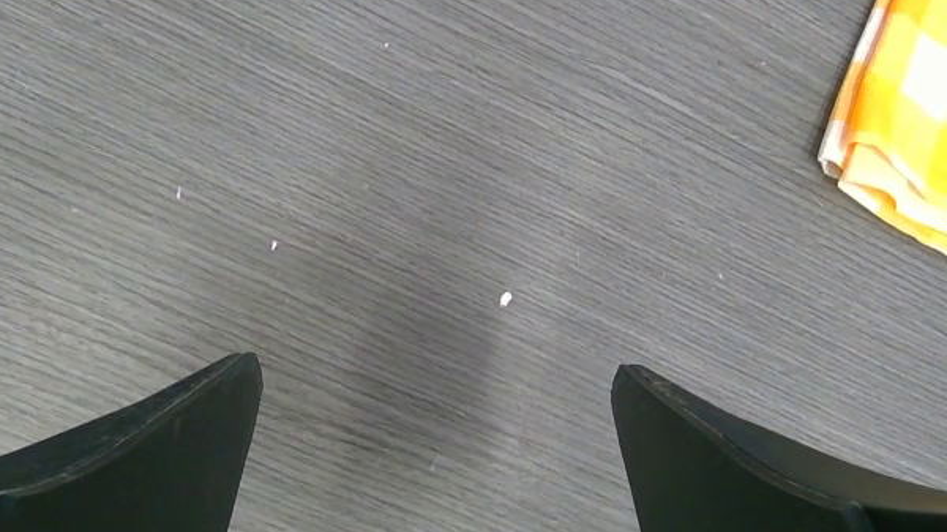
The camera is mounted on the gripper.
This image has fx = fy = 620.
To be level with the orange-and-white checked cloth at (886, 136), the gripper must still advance 11 cm.
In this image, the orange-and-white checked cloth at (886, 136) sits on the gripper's right.
